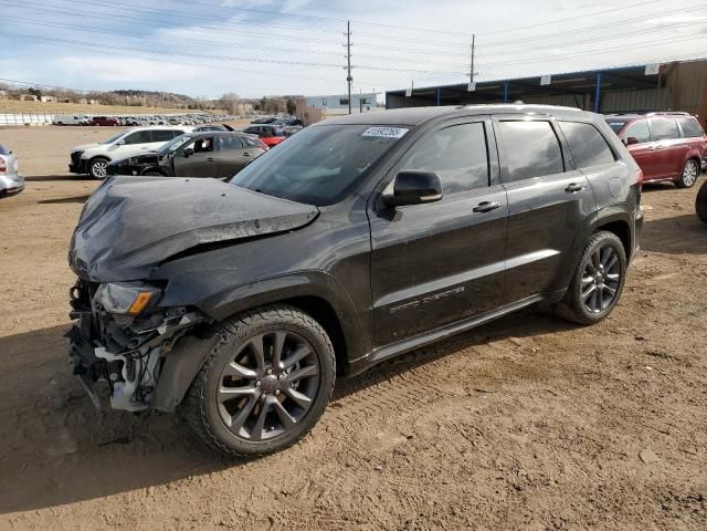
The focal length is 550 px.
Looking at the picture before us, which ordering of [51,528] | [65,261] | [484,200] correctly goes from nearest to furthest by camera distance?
[51,528]
[484,200]
[65,261]

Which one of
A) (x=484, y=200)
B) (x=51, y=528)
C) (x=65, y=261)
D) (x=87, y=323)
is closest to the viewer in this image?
(x=51, y=528)

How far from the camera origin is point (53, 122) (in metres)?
76.6

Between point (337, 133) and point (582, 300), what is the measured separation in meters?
2.41

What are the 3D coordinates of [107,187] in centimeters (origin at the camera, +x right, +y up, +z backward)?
(-164, 52, -369)

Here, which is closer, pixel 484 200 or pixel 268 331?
pixel 268 331

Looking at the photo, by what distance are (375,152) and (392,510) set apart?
80.7 inches

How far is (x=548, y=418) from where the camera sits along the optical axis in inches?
130

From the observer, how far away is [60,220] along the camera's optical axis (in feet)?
32.6

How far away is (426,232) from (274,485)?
1.67 metres

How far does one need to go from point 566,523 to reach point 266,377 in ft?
5.17

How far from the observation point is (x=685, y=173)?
529 inches

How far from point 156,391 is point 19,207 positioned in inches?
436

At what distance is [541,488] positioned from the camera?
2695 millimetres

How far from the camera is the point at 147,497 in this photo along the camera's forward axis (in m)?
2.70

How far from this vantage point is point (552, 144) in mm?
4270

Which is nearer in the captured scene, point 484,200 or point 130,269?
point 130,269

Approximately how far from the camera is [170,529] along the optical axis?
2.48 meters

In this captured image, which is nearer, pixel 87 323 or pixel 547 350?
pixel 87 323

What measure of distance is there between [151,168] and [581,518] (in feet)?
40.3

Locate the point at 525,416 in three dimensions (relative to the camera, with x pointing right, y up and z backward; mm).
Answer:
(1041, -914, -3346)

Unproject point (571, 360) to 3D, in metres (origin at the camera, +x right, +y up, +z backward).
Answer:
(1.62, -0.70, -4.10)

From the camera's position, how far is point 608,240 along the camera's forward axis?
4590 mm
